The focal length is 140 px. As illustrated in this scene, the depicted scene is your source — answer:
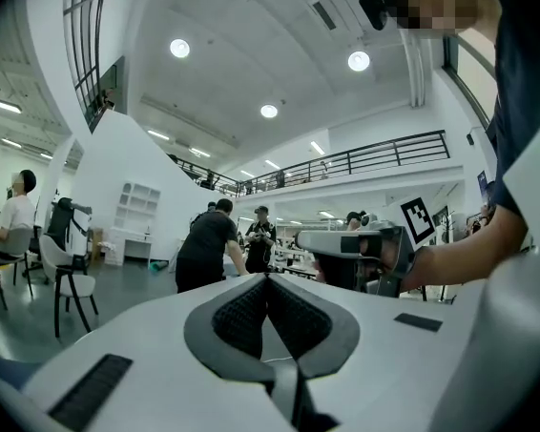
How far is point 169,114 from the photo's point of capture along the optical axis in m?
5.598

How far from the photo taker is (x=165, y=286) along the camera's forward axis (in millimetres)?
2384

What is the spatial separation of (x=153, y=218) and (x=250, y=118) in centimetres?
597.9

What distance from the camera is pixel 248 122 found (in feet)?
20.607

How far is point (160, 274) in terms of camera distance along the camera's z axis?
2.932 metres

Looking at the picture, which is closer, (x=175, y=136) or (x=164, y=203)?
(x=164, y=203)

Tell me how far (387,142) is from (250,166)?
27.680ft

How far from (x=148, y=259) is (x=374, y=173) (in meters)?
6.799

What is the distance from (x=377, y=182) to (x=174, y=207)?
614.1 cm

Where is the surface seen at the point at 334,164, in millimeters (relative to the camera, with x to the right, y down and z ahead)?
(2326, -1828, 4741)

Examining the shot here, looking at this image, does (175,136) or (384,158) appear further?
(175,136)

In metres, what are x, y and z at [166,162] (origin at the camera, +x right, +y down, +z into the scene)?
(-3.263, -1.644, 3.753)

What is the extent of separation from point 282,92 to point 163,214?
6182mm

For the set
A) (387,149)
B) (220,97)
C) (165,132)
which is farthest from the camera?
(165,132)

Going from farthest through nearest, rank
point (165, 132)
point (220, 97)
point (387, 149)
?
point (165, 132), point (220, 97), point (387, 149)

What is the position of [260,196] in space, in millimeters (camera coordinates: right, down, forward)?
(-425, -898, 6706)

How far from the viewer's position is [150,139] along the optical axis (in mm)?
3294

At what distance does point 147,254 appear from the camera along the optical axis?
3.420 meters

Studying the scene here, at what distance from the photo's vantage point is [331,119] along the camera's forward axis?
191.56 inches

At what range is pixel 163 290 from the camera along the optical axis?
2.202 m

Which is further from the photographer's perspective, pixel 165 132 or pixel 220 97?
pixel 165 132

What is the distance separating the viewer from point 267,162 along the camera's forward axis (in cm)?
934.4

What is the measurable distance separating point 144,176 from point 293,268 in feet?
14.996
